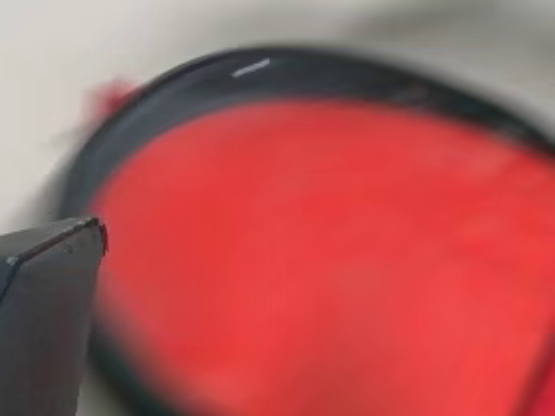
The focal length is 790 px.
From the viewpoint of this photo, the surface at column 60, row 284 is 87 millimeters away.
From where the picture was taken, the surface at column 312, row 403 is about 192 millimeters away.
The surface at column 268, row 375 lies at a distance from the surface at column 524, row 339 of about 71 millimeters.
